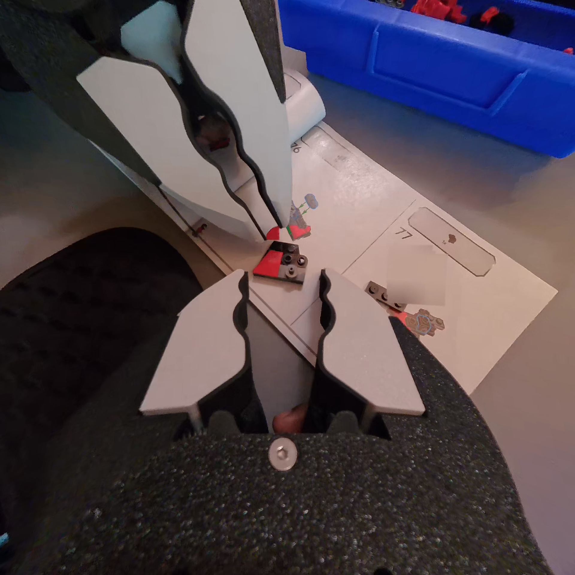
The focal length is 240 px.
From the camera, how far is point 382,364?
2.88 inches

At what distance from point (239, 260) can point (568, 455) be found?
0.20 m

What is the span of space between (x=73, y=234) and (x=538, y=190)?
31.1 cm

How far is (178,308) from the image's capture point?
133 millimetres

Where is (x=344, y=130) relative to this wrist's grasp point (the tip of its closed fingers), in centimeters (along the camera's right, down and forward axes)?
(4.3, -10.5, 3.1)

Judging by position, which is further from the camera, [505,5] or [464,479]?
[505,5]

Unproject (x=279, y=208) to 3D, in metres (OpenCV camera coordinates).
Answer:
(-0.004, -0.041, 0.127)

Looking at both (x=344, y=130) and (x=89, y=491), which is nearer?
(x=89, y=491)

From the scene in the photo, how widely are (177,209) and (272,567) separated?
0.579 feet

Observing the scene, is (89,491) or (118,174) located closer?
(89,491)

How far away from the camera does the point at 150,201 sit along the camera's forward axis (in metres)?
0.17

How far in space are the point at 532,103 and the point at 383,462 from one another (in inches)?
7.24

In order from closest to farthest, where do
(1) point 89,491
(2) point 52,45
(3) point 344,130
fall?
(1) point 89,491
(2) point 52,45
(3) point 344,130

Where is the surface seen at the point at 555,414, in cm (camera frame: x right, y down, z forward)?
(13.6, 6.5, 12.3)

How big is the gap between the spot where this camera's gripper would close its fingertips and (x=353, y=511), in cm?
11.3

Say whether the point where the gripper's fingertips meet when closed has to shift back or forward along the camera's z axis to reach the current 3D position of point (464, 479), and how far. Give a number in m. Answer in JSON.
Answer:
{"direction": "back", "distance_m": 0.095}

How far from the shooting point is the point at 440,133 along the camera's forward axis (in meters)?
0.17

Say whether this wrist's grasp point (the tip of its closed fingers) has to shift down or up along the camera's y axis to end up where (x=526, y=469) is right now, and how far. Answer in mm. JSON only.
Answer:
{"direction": "down", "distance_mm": 98}

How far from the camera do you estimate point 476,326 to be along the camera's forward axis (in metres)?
0.14

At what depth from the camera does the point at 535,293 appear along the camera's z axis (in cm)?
13.8

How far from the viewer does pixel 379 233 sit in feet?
0.50

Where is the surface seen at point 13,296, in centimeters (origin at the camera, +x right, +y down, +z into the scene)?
(-16.0, 0.5, 14.1)

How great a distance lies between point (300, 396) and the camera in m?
0.13

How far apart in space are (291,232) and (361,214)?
0.05 meters

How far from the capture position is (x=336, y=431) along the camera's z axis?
0.06 meters

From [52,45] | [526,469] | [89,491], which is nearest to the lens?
[89,491]
